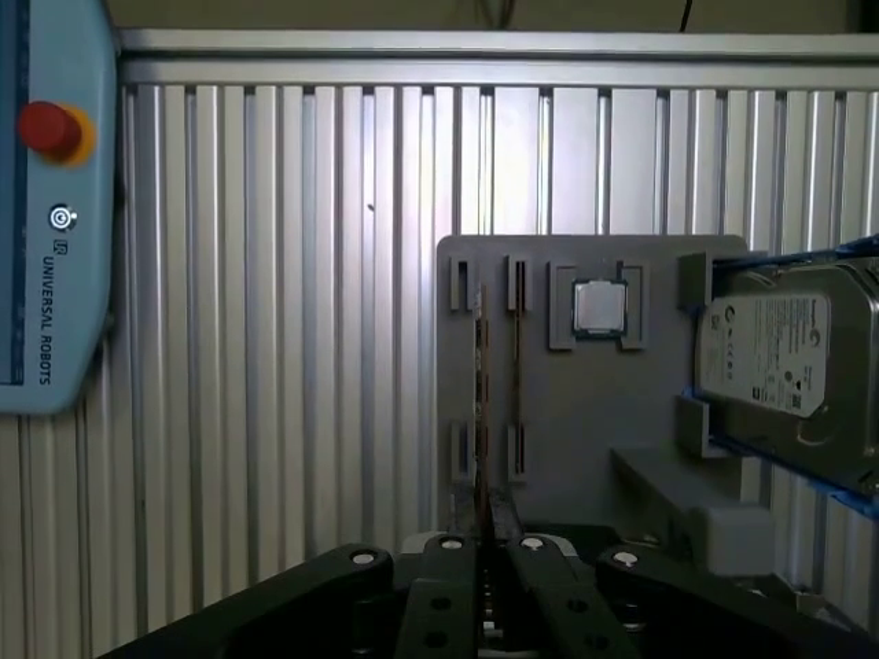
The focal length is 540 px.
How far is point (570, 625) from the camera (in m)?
0.08
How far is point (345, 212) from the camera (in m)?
0.36
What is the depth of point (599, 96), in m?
0.36
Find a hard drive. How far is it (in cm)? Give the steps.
Position in the image: (789, 332)
Opposite edges: (786, 262), (786, 464)
Apparent size = 464 - 262 = 202 px
Physical size ≈ 10.1 cm
Distance = focal length × physical size / apparent size = 540 × 10.1 / 202 = 27.0 cm
